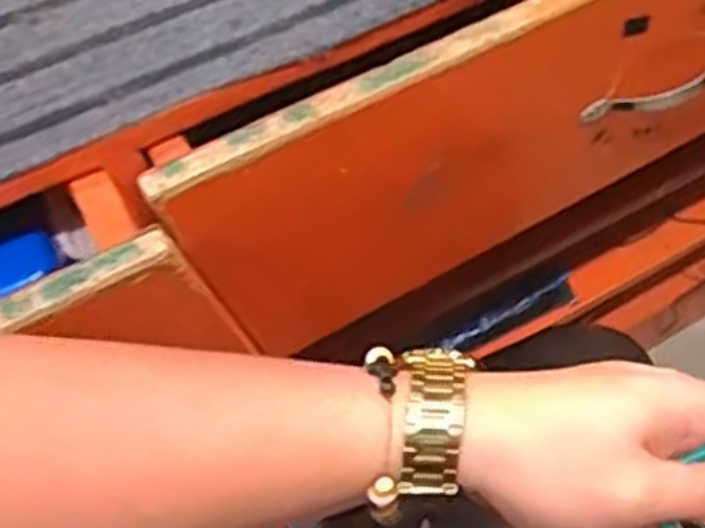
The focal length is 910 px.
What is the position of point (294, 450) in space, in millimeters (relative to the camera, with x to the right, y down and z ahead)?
(-17, 66, 342)

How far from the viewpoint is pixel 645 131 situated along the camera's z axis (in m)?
0.616

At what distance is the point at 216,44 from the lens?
50.9 cm

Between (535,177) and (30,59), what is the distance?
11.24 inches

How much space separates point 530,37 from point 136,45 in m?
0.200

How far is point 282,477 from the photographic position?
1.127ft

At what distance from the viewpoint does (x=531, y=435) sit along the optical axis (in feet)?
1.125

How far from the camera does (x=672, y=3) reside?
516 millimetres

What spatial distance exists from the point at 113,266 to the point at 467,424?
0.625ft

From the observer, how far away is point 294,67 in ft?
1.639

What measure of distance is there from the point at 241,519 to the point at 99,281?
0.151 metres

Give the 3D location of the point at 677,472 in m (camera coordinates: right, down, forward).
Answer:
(0.126, 0.082, 0.338)

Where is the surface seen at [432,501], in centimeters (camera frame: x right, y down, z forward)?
(5.1, 14.2, 55.6)

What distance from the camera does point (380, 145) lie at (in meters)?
0.501

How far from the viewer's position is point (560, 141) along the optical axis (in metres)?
0.578

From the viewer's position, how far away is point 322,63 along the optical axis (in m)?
0.499
